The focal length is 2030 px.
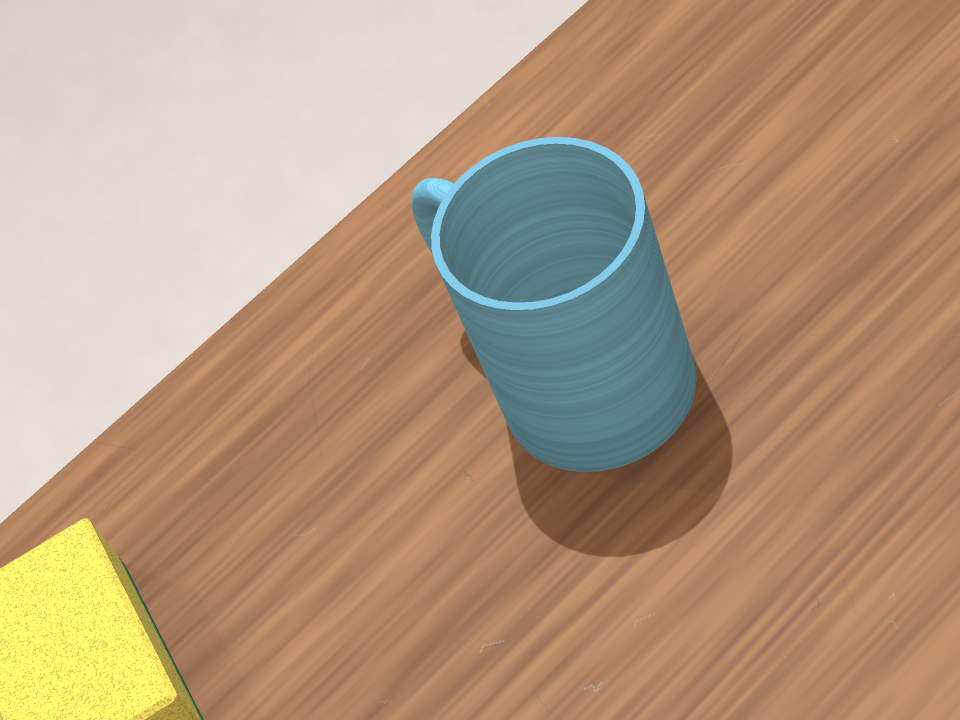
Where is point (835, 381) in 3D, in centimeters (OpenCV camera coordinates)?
(12.8, 0.8, 73.0)

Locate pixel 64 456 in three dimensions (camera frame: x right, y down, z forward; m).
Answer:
(-0.382, 0.089, 1.864)

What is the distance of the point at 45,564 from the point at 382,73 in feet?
4.48

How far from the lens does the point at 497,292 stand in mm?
738

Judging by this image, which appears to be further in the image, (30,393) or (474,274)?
(30,393)

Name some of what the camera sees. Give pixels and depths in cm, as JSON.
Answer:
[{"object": "mug", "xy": [583, 344], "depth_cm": 67.3}]

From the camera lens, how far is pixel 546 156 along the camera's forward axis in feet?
2.30

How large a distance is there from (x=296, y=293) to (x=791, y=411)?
21.3cm

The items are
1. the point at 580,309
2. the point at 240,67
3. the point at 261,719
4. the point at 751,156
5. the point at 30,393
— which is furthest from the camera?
the point at 240,67

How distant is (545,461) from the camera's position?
2.428ft

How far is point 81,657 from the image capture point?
702mm

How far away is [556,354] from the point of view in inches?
26.59

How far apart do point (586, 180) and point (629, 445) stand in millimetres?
96

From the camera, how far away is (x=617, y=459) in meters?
0.73

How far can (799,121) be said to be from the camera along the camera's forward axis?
2.638ft

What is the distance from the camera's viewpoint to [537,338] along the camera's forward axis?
2.193ft

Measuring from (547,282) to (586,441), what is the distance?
6.9cm

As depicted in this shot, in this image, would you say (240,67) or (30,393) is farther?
(240,67)
